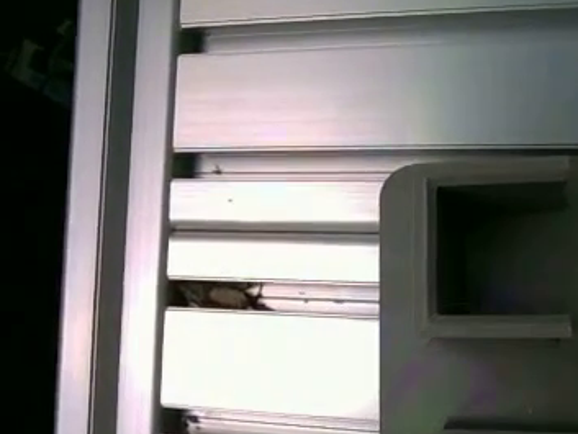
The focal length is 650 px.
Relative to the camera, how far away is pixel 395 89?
0.190 meters

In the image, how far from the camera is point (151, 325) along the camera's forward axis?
0.199 meters

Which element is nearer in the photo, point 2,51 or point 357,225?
point 357,225

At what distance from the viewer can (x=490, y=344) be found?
0.163m

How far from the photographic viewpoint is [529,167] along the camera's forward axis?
0.445 feet

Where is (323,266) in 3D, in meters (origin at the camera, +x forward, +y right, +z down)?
(0.188, 0.010, 0.014)

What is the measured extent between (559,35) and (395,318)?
0.090m

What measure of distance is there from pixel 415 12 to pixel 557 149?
5.6 centimetres

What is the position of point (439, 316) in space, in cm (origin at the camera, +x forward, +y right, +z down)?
(14.5, 3.5, 2.3)

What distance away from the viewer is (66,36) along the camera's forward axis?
1.254 metres

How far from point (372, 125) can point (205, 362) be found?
0.282 feet

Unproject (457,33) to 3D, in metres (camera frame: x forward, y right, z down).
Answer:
(0.187, 0.048, -0.052)

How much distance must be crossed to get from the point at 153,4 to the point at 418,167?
100 millimetres

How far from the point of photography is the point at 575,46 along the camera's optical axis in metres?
0.175

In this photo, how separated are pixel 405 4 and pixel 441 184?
0.234ft

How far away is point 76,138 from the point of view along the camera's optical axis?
21.2cm

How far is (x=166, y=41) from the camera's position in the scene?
0.210m

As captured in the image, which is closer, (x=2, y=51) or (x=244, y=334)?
(x=244, y=334)

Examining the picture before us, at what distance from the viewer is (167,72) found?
0.209 metres
